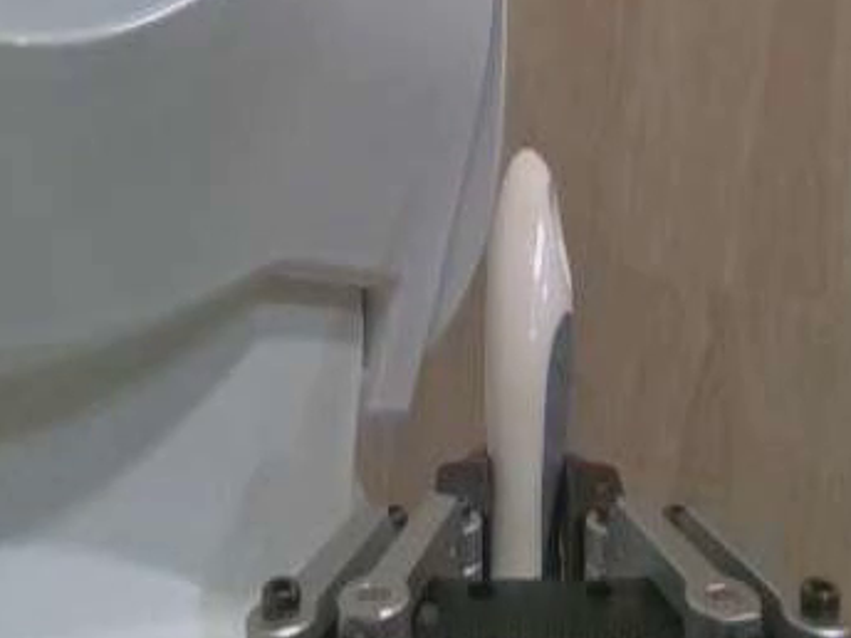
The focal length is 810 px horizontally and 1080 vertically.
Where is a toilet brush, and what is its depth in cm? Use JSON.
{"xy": [528, 349], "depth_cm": 19.8}
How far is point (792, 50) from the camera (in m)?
0.562
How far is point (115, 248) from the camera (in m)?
0.216
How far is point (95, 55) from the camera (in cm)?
20.5
